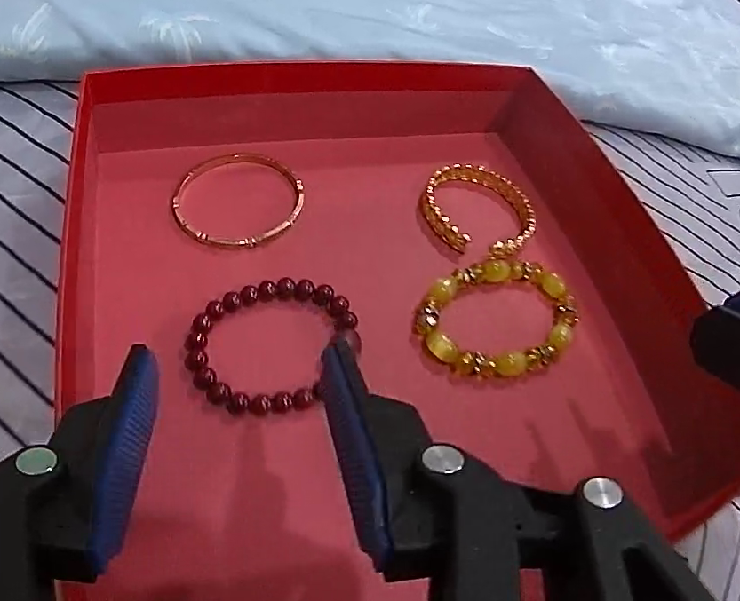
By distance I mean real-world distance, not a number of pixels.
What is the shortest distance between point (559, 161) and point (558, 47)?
0.405 feet

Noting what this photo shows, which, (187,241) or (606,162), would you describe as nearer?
(187,241)

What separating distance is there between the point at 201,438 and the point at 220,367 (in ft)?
0.094

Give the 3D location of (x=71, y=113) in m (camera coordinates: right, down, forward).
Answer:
(-0.155, -0.098, 0.244)

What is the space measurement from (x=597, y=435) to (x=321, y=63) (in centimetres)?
20.7

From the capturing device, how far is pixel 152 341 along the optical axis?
19.1 cm

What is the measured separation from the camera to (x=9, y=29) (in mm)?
221

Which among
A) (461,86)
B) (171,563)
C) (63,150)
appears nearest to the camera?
(171,563)

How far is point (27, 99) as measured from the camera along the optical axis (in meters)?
0.242

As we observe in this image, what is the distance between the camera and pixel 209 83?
22.5cm

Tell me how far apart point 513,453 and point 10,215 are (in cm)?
23.6

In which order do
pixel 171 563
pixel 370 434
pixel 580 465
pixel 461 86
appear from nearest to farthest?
pixel 370 434 → pixel 171 563 → pixel 580 465 → pixel 461 86

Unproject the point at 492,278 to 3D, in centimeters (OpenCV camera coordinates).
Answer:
(5.6, -0.9, 24.5)

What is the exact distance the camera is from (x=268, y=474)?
17.6 centimetres

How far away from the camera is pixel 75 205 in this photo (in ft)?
0.550

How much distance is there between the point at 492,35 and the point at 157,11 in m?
0.213

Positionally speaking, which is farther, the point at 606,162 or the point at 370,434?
the point at 606,162

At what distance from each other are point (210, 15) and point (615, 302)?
0.852 feet

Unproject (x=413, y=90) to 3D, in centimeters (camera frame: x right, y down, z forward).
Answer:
(2.6, -10.6, 26.8)

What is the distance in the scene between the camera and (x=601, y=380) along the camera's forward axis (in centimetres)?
23.1

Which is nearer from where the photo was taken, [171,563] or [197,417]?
[171,563]

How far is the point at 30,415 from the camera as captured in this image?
16.3 cm

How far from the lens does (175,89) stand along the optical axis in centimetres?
22.0
